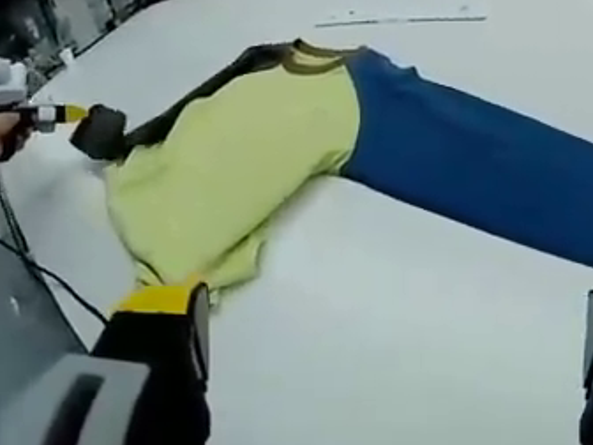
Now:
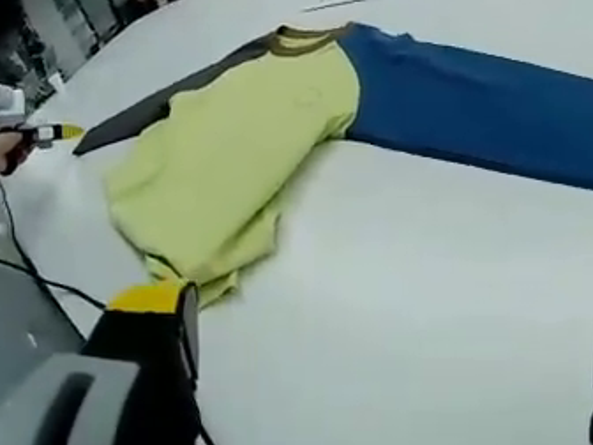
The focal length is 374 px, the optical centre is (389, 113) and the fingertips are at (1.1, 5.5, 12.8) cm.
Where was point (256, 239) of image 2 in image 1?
[239, 263]
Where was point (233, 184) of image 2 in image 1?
[226, 203]
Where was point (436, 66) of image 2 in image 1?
[436, 108]
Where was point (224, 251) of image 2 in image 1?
[210, 268]
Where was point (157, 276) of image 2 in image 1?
[145, 282]
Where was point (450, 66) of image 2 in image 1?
[450, 110]
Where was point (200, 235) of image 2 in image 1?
[189, 248]
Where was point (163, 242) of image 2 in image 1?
[154, 249]
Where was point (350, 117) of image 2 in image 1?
[346, 153]
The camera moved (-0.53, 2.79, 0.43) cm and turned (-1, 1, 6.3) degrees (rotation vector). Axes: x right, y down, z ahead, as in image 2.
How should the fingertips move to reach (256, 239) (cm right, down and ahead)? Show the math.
Same point in image 1: (239, 263)
Lens distortion: too large to triangulate
Depth by eye ~ 22.9 cm
Right of the camera ~ -8.9 cm
Down from the camera ~ 8.4 cm
From the fingertips = (right, down, depth) - fingertips = (-8.9, 8.4, 22.9) - (1.1, 5.5, 12.8) = (-10.0, 2.9, 10.1) cm
Between the fingers? no
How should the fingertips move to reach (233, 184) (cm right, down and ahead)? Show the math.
Same point in image 1: (226, 203)
Lens distortion: too large to triangulate
Depth by eye ~ 28.3 cm
Right of the camera ~ -12.8 cm
Down from the camera ~ 5.8 cm
From the fingertips = (right, down, depth) - fingertips = (-12.8, 5.8, 28.3) - (1.1, 5.5, 12.8) = (-13.9, 0.3, 15.5) cm
Between the fingers? no
